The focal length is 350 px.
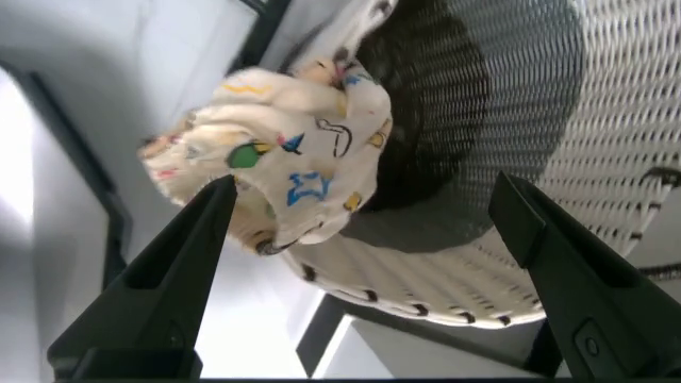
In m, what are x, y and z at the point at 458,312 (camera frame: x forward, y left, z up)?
(0.247, -0.087, -0.088)

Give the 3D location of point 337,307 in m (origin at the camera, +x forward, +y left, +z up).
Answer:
(0.680, -0.001, -0.232)

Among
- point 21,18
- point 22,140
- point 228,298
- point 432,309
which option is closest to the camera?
point 432,309

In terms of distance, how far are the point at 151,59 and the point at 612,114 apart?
24.90 inches

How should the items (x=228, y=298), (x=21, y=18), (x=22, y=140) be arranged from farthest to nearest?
(x=228, y=298), (x=21, y=18), (x=22, y=140)

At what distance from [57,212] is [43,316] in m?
0.100

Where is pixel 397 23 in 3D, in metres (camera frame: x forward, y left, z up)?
(0.568, -0.100, 0.277)

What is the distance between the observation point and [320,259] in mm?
228

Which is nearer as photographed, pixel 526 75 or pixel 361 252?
pixel 361 252

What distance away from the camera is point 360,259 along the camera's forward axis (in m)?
0.272

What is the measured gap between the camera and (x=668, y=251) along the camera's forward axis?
0.743 metres

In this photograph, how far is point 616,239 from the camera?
305 mm

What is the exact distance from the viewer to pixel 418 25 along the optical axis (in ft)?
1.849

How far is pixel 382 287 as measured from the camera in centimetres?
23.8

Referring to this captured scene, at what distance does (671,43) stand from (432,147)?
34.5cm

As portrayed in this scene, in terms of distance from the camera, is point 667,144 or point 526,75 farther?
point 526,75

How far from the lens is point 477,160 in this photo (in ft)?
1.805

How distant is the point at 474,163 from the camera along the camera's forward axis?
55.3 centimetres

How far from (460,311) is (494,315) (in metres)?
0.029

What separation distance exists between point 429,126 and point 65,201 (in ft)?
1.920

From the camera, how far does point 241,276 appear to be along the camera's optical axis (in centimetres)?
63.9

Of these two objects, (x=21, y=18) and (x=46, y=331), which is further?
(x=21, y=18)

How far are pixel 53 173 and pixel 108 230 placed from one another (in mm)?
71
